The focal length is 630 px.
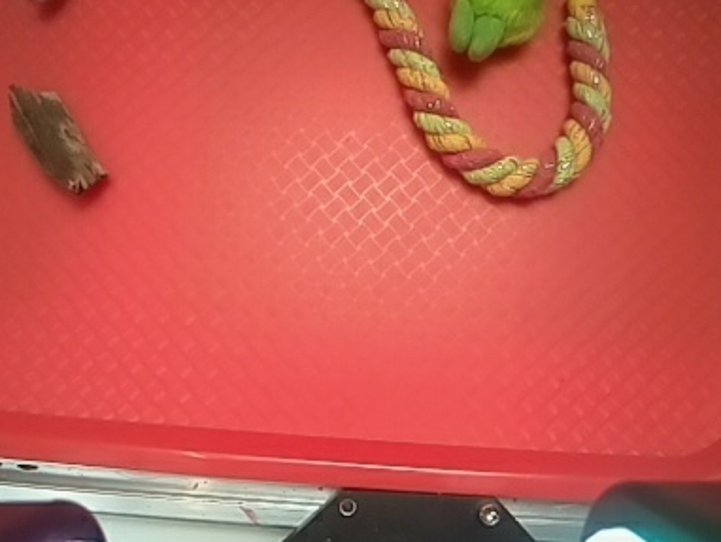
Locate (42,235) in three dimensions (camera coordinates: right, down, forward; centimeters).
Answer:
(-14.7, -1.7, 28.0)

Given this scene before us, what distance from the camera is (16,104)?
0.906 feet

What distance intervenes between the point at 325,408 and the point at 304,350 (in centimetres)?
2.7

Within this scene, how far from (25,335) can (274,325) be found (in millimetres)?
115

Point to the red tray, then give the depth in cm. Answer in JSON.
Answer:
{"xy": [314, 329], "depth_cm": 27.6}

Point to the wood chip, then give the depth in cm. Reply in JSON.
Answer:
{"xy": [57, 138], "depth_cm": 27.0}

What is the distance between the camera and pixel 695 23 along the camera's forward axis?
302 mm

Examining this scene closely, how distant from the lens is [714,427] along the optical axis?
27.4cm

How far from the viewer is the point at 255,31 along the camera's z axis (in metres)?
0.296

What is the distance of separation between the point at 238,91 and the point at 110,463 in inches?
6.96

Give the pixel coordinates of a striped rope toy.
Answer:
(429, 104)

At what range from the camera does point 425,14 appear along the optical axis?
299mm

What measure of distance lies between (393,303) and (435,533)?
3.88 inches

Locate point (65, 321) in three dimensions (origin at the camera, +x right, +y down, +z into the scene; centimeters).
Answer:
(-13.4, 2.2, 27.4)

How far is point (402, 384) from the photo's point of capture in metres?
0.274

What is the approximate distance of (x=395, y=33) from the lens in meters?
0.283

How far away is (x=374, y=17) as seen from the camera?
288mm
